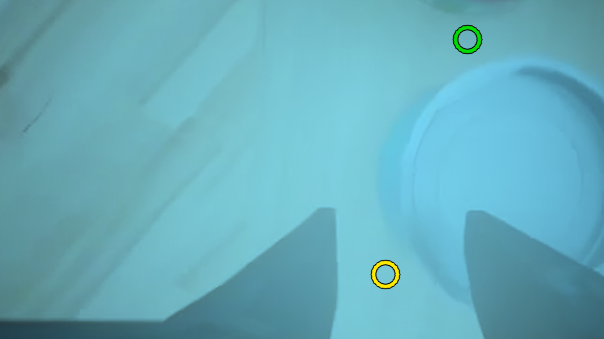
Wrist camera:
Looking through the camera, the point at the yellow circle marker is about fourteen centimetres away.
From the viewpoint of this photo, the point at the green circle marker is fourteen centimetres away.
